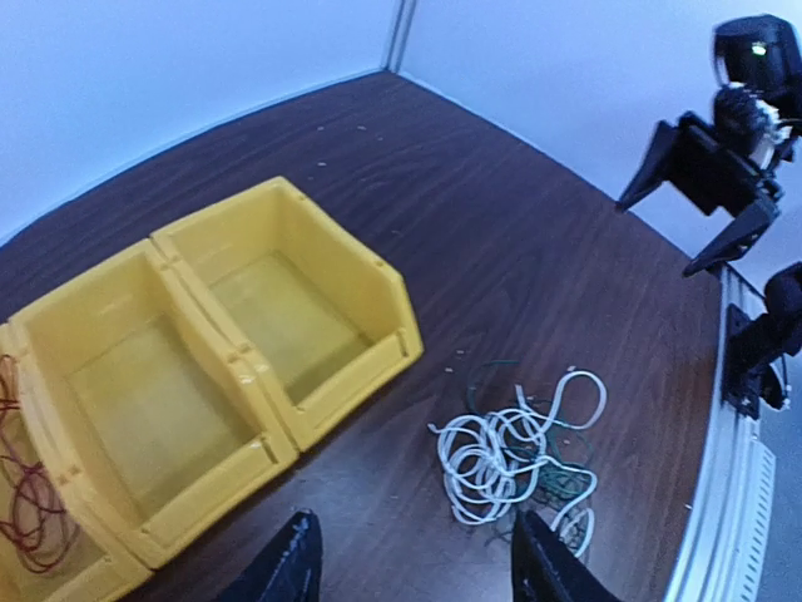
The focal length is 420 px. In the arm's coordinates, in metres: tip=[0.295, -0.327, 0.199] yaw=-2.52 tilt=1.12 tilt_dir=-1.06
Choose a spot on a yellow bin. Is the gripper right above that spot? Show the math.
Yellow bin: pixel (313, 307)
Spot straight below the gripper: (350, 573)
Error right in the image ≈ -0.047 m
Error up in the image ≈ 0.206 m
Image right, in the arm's axes = (cos(yaw), sin(yaw)) = (cos(-2.52), sin(-2.52)) = (-0.813, -0.582)
Image up, in the arm's axes = (-sin(yaw), cos(yaw)) = (0.582, -0.813)
Move = error right × image right + error up × image up = -0.047 × (-0.813, -0.582) + 0.206 × (0.582, -0.813) = (0.158, -0.140) m
New position = tip + move = (0.295, -0.327) + (0.158, -0.140) = (0.453, -0.467) m
Length of the move = √(0.158² + (-0.140)²) = 0.211 m
Lined up (within 0.02 m)? 0.211 ≥ 0.02, so no
